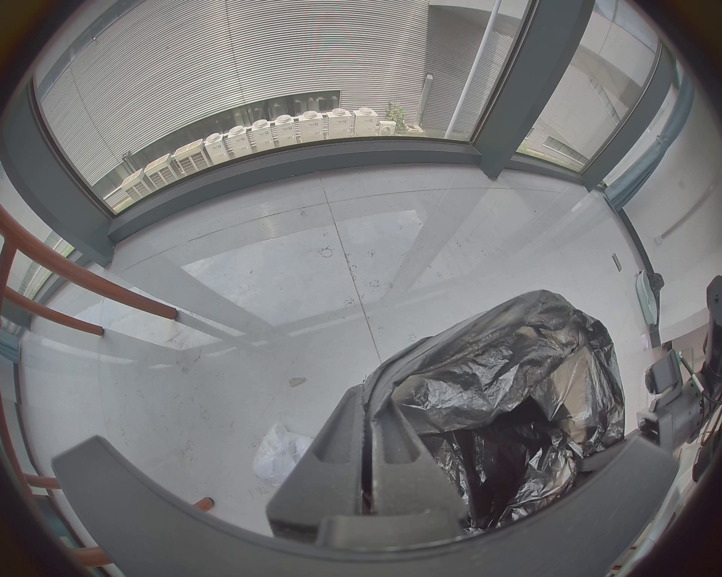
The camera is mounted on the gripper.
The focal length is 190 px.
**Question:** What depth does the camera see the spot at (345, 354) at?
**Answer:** 14.1 inches.

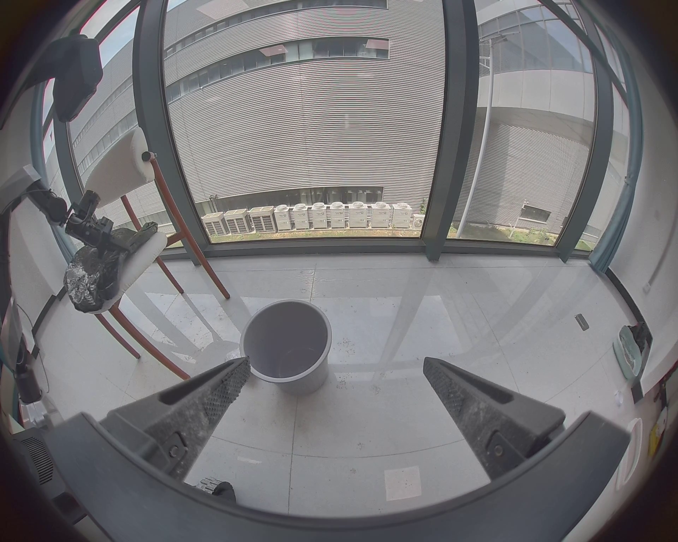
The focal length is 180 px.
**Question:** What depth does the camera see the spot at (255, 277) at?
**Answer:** 36.3 inches.

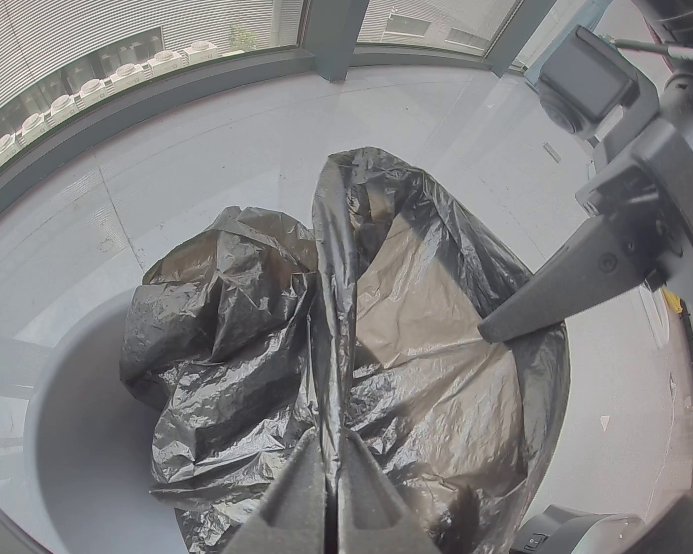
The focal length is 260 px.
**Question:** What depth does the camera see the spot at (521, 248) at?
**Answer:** 23.8 inches.

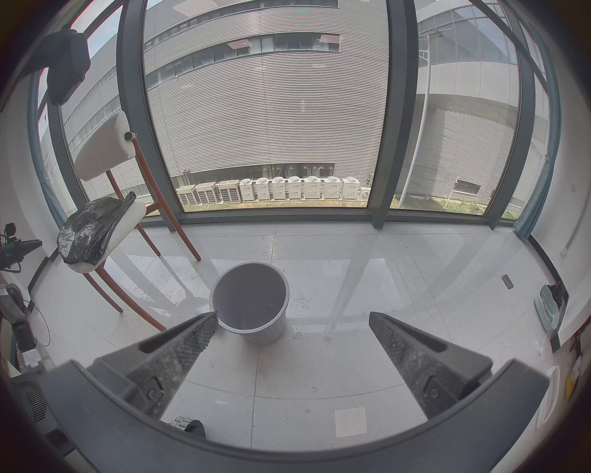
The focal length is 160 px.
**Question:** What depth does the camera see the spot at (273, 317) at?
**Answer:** 22.7 inches.

